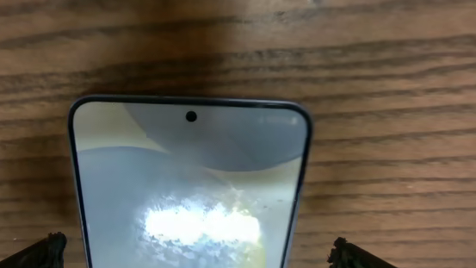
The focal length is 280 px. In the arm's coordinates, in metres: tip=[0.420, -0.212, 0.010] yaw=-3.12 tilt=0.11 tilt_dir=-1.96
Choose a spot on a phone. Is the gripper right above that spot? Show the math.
Phone: at (188, 198)
Spot straight below the gripper: (198, 240)
Gap right in the picture ≈ -0.004 m
Gap up in the picture ≈ 0.017 m
Picture right, in the arm's axes = (cos(yaw), sin(yaw)) = (cos(-3.12), sin(-3.12)) = (-1.000, -0.022)
Picture up, in the arm's axes = (-sin(yaw), cos(yaw)) = (0.022, -1.000)
Move = gap right × picture right + gap up × picture up = -0.004 × (-1.000, -0.022) + 0.017 × (0.022, -1.000) = (0.004, -0.017) m
New position = tip + move = (0.420, -0.212) + (0.004, -0.017) = (0.424, -0.229) m
Length of the move = √(0.004² + (-0.017)²) = 0.017 m
Lined up (within 0.02 m)? 0.017 < 0.02, so yes
